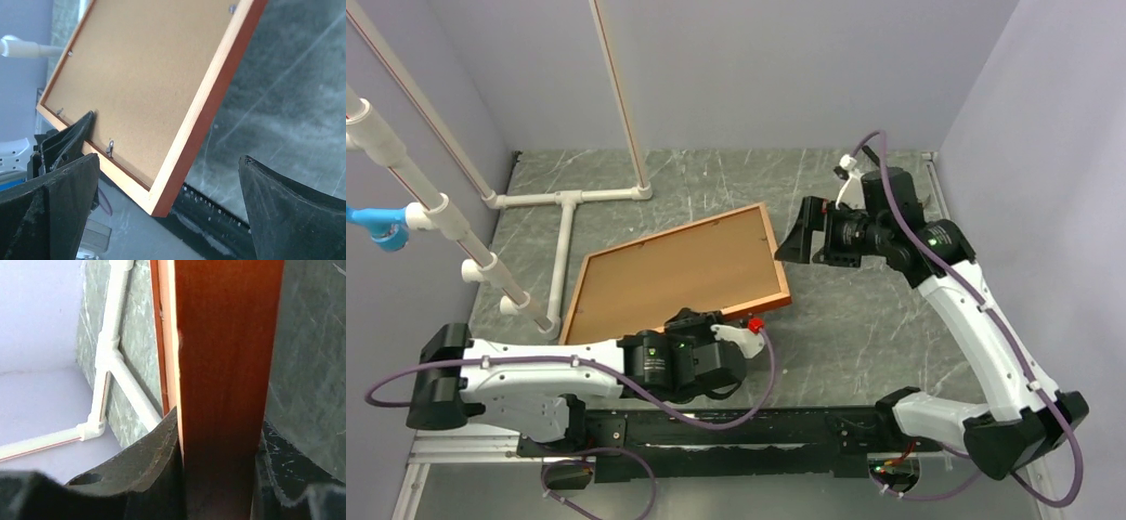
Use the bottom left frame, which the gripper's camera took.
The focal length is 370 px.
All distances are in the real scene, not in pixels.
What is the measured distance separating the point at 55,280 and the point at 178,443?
707 millimetres

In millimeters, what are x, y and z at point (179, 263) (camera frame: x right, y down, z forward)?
(1, -22, 65)

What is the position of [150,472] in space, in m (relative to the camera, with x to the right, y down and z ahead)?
(-0.004, 0.017, 0.082)

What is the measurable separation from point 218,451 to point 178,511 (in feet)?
0.068

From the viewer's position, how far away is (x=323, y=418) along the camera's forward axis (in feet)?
1.023

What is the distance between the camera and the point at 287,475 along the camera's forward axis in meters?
0.076

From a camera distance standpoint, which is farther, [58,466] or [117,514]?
[58,466]

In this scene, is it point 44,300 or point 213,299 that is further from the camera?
point 44,300

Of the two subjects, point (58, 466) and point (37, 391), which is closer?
point (58, 466)

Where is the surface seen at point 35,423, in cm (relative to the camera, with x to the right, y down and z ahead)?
(-25.9, 6.2, 77.7)

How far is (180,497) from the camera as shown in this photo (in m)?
0.105

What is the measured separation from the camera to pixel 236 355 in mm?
79

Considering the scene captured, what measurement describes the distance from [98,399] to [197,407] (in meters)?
0.650

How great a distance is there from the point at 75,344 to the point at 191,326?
0.825 meters

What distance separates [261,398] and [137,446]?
0.115ft

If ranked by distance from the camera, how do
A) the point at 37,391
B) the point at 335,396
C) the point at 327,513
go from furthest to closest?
the point at 37,391, the point at 335,396, the point at 327,513

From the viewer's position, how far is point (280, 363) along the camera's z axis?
34.5 cm

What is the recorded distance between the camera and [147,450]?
9.7 cm

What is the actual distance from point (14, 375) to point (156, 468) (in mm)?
833

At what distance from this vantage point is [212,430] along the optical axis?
3.63 inches

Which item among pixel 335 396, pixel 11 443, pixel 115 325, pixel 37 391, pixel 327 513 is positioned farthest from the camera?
pixel 37 391

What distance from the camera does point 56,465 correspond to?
72.3 centimetres

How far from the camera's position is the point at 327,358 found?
0.296 m
